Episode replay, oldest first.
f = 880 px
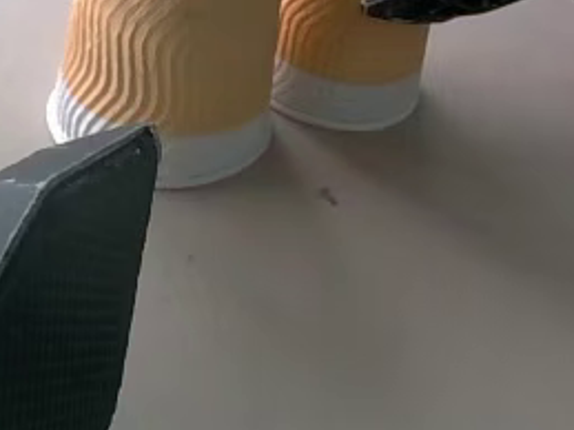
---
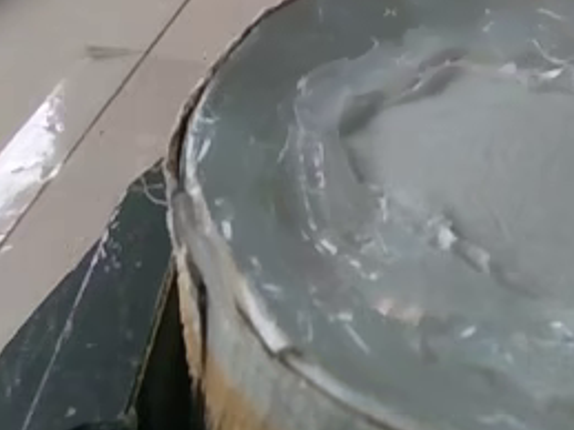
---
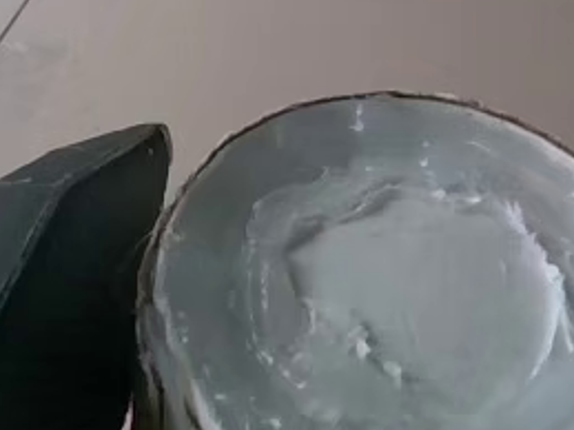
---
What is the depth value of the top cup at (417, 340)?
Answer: 2.9 in
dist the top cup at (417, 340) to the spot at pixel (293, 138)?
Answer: 1.0 in
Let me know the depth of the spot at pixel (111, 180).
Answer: 3.4 in
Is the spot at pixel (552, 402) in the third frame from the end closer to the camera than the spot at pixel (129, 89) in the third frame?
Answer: yes
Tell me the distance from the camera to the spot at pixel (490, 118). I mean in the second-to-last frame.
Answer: 2.7 in
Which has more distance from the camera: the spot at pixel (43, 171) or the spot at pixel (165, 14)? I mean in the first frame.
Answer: the spot at pixel (165, 14)
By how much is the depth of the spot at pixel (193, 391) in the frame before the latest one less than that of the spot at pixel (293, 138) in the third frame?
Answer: 0.8 in
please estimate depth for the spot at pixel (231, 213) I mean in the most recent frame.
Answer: 3.2 in
